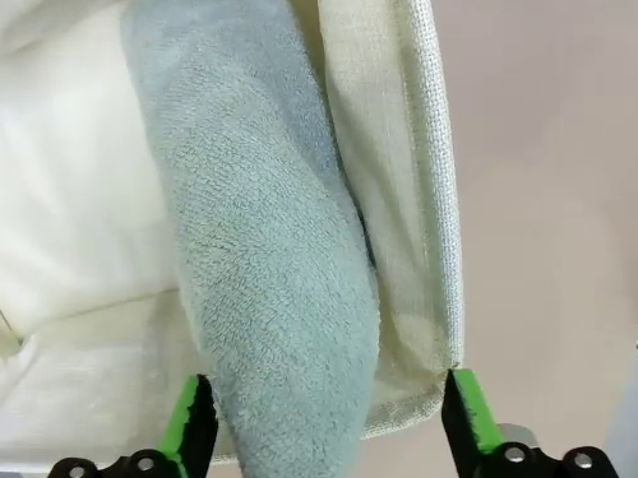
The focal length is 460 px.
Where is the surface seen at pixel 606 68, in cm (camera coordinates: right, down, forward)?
(20.3, -12.7, 27.0)

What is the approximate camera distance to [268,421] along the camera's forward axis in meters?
0.116

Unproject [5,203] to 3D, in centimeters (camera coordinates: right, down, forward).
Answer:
(-18.2, -2.5, 22.6)

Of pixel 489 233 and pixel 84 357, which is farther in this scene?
pixel 489 233

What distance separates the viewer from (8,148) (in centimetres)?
21.5

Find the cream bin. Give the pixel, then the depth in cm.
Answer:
[414, 184], 14.5 cm

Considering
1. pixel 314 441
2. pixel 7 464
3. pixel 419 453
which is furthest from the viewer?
pixel 419 453

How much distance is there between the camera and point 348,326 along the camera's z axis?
13.1 centimetres

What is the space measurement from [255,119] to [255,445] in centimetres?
10.0

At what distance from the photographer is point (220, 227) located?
0.132m

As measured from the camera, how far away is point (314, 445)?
0.382ft

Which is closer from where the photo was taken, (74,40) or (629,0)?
(74,40)

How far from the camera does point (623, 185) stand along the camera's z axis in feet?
1.016

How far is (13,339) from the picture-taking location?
256 millimetres

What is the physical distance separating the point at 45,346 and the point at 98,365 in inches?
2.02

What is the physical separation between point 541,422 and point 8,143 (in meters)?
0.497

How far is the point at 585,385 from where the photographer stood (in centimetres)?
39.1

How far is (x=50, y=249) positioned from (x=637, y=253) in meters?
0.451
